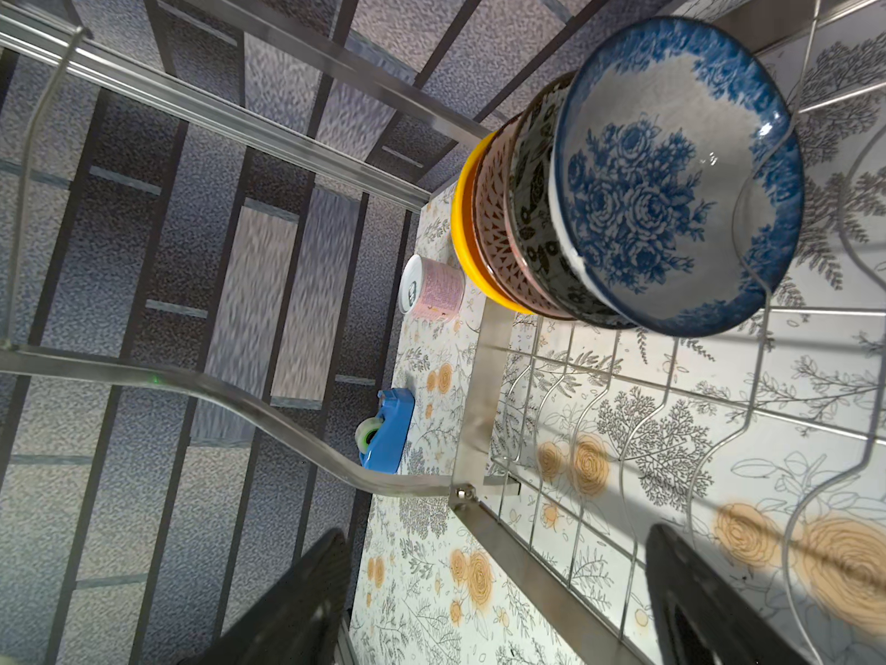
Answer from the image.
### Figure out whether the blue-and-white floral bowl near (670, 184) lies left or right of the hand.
I'd say right.

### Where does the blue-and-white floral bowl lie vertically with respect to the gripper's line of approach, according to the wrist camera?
Estimate: 0.066 meters up.

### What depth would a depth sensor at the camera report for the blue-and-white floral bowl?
That's 0.197 meters.

